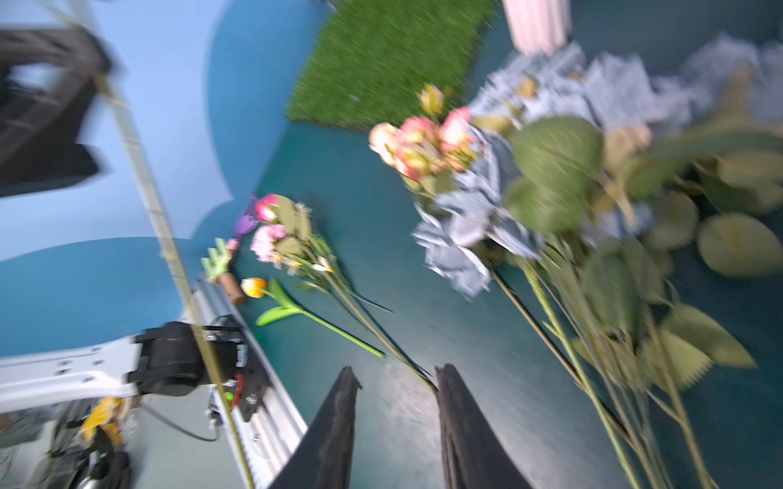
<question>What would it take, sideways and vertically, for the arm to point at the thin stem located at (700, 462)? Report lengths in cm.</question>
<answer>20.1 cm to the right; 12.0 cm down</answer>
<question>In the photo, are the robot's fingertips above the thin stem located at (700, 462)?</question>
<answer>yes</answer>
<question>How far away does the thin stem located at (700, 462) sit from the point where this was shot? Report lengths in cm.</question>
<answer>roughly 18.0 cm</answer>
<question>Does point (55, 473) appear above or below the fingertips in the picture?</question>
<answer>below</answer>
